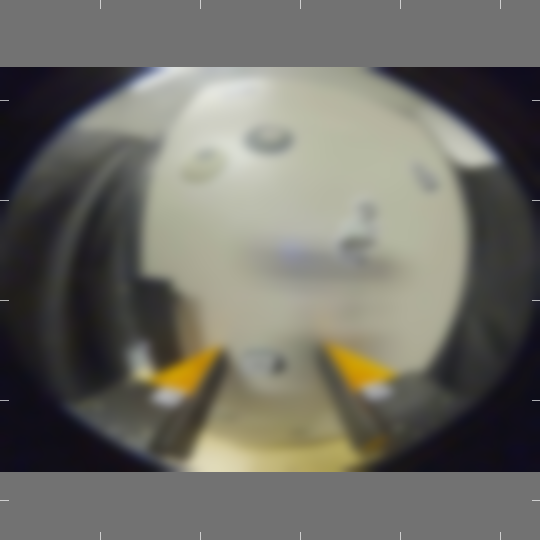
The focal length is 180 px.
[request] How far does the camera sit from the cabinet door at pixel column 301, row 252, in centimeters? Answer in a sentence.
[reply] Seen from the camera, the cabinet door at pixel column 301, row 252 lies at a depth of 13.4 cm.
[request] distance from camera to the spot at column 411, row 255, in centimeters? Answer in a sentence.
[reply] The depth of the spot at column 411, row 255 is 13.2 cm.
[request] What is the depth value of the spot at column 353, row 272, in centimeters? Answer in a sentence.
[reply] Relative to the camera, the spot at column 353, row 272 sits at a depth of 13.4 cm.
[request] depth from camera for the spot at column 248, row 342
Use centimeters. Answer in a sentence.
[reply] The camera is separated from the spot at column 248, row 342 by 14.2 cm.
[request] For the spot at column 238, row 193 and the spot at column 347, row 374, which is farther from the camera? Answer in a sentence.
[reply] Between the spot at column 238, row 193 and the spot at column 347, row 374, the greater distance from the camera belongs to the spot at column 238, row 193.
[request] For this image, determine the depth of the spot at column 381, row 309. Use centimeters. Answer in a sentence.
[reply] The spot at column 381, row 309 is at a depth of 13.6 cm.
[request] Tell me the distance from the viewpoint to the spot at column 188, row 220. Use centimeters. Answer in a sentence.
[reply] The camera is separated from the spot at column 188, row 220 by 13.5 cm.
